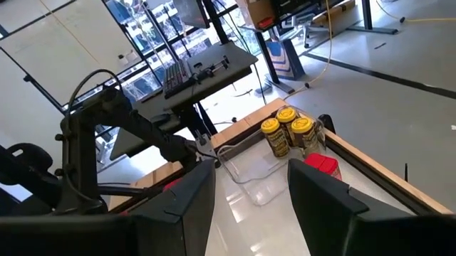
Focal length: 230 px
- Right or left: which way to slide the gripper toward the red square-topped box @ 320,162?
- right
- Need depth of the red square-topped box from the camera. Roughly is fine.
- ~49 cm
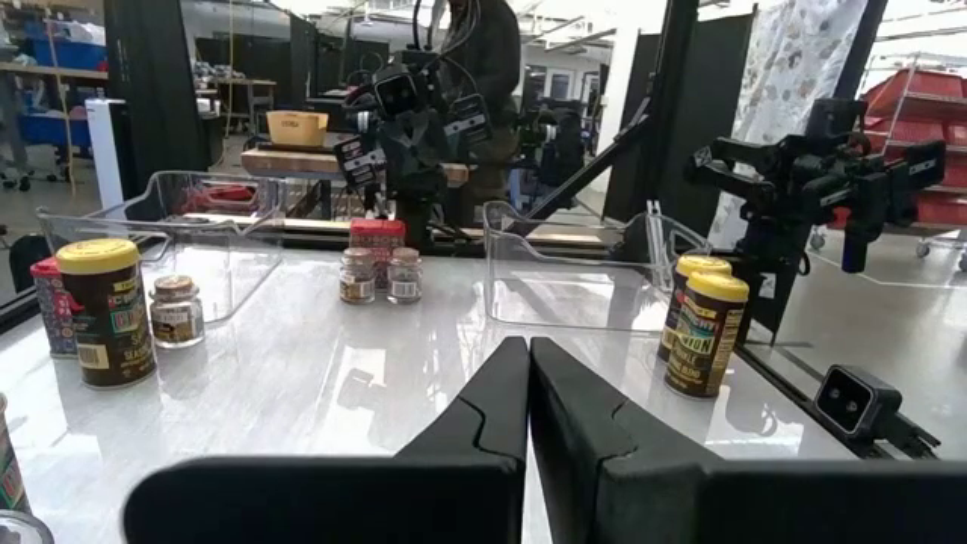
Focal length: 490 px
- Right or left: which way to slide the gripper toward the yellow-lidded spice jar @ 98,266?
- left
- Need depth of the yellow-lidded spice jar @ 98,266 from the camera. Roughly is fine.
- ~35 cm
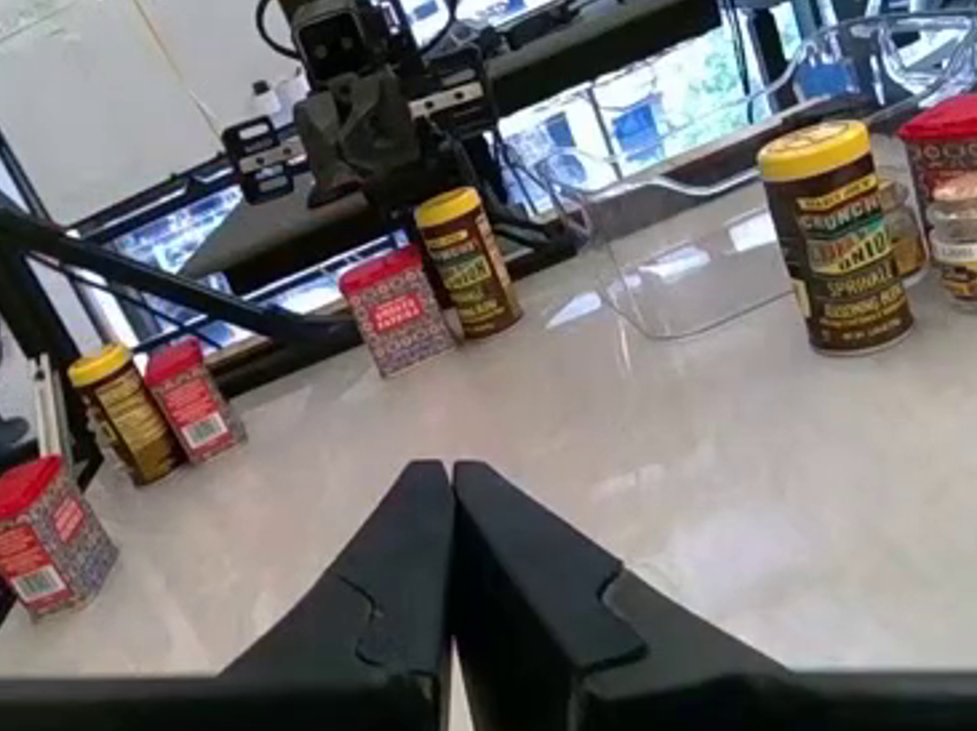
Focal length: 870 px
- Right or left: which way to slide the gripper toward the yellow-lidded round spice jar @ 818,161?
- right
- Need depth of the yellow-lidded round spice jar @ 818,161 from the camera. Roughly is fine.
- ~40 cm
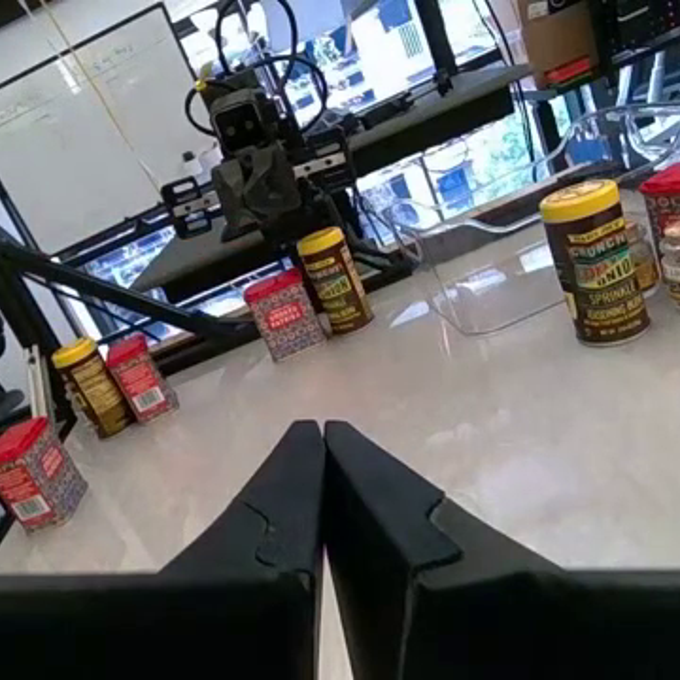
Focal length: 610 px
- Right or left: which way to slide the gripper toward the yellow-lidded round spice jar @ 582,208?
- right
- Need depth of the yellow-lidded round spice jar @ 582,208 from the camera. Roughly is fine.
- ~40 cm
